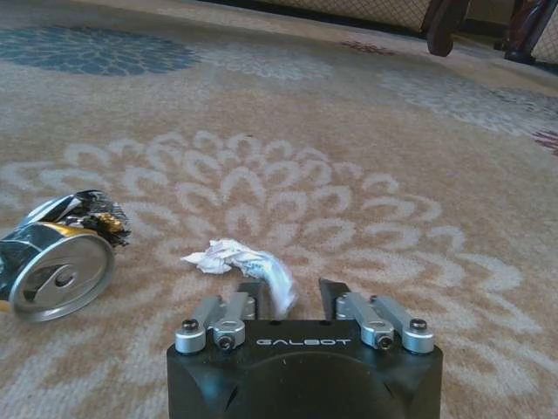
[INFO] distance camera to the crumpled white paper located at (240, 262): 23.5 centimetres
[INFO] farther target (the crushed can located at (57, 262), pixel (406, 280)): Pixel (406, 280)
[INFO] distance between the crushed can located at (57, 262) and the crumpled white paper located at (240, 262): 10.8 centimetres
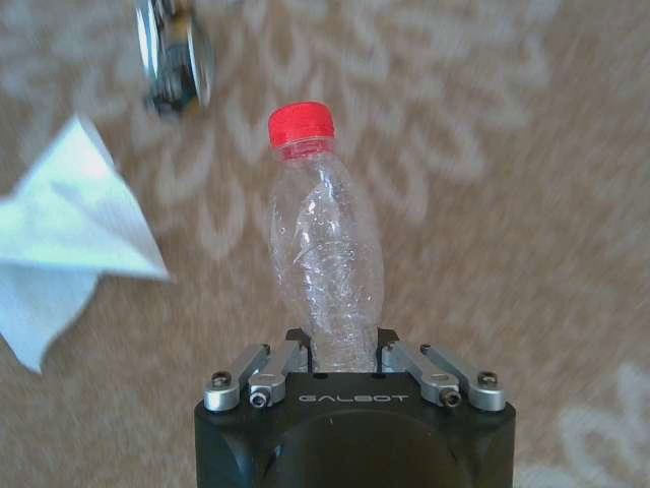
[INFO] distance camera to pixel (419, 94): 28.1 centimetres
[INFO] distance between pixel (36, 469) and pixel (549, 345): 35.1 centimetres
